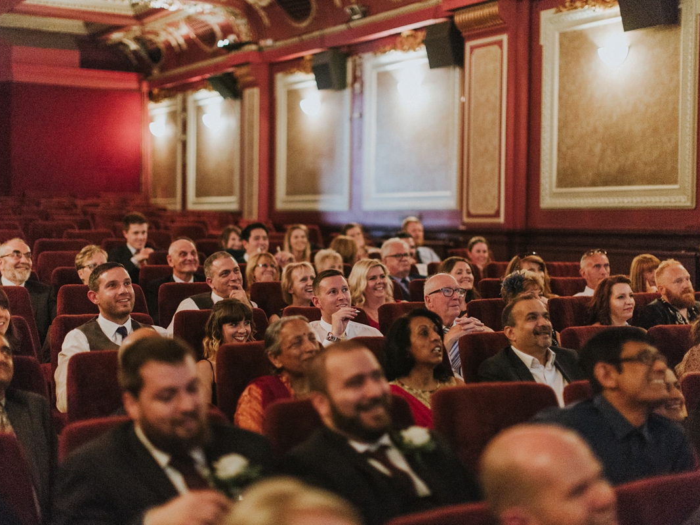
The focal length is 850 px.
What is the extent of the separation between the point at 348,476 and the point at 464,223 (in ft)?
21.1

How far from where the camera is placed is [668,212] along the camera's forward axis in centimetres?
632

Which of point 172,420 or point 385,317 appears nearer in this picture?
point 172,420

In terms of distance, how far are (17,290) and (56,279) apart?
2.75ft

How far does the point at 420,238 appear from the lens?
7.52m

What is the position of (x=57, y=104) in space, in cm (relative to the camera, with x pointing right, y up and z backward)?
(-504, 273, -1451)

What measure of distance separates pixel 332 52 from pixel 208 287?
583 centimetres

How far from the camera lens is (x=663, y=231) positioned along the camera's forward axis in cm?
626

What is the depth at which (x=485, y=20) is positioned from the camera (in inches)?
291

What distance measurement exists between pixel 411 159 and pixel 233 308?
6068 millimetres

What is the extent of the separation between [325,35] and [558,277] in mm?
5468

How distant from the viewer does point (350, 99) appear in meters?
9.64

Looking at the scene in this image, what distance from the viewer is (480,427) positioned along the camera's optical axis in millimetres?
2132

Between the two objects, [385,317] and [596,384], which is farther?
[385,317]

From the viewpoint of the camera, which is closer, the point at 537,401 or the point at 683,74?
the point at 537,401

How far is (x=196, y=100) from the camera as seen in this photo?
12814 mm

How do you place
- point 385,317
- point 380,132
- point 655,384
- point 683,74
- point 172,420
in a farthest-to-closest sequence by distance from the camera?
point 380,132, point 683,74, point 385,317, point 655,384, point 172,420

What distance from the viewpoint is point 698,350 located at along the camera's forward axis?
9.89 feet

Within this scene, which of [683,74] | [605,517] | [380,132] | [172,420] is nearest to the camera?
[605,517]

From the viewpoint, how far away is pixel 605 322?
3.76m

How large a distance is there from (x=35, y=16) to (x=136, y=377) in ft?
44.0

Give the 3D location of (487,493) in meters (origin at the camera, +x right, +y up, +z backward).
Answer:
(0.20, -0.33, -1.21)

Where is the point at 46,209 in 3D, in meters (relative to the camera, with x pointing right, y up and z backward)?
(-3.64, 0.63, -10.08)
